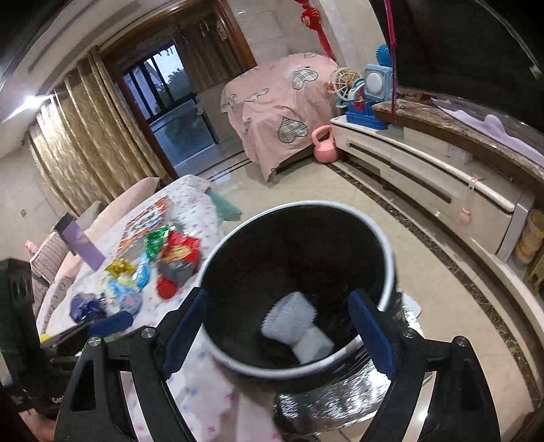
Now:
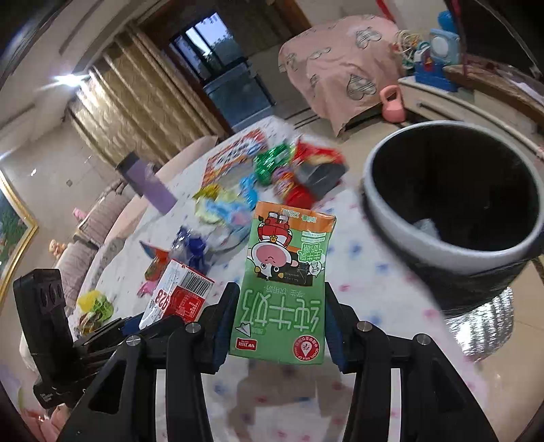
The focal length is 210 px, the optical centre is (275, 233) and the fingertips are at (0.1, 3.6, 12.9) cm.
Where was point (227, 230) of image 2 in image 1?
[120, 306]
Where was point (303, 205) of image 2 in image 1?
[169, 291]
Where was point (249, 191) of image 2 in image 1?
[143, 268]
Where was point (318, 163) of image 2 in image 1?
[173, 259]
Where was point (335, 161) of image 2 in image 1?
[189, 255]
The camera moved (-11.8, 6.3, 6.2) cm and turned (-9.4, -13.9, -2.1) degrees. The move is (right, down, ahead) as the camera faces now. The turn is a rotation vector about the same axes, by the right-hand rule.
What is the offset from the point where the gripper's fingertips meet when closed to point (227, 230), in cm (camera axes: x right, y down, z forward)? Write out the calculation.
Same point in image 1: (120, 306)
Lens distortion: too large to triangulate
Estimated depth ~ 24.0 cm
Right of the camera = (x - centre x) * depth / focal length = (227 - 275) * 24.0 / 210 = -5.5 cm
Down from the camera = (y - centre y) * depth / focal length = (230 - 233) * 24.0 / 210 = -0.3 cm
Offset = (right, down, depth) - fingertips = (-5.5, -0.3, 24.0) - (0.1, 3.6, 12.9) = (-5.6, -3.9, 11.1) cm
Between the fingers? no
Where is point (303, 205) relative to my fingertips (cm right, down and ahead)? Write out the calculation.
Same point in image 1: (169, 291)
Lens distortion: too large to triangulate
Estimated depth ~ 23.8 cm
Right of the camera = (x - centre x) * depth / focal length = (303 - 275) * 23.8 / 210 = 3.2 cm
Down from the camera = (y - centre y) * depth / focal length = (205 - 233) * 23.8 / 210 = -3.2 cm
Offset = (right, down, depth) - fingertips = (3.2, -3.2, 23.8) - (0.1, 3.6, 12.9) = (3.1, -6.8, 10.9) cm
Between the fingers? no
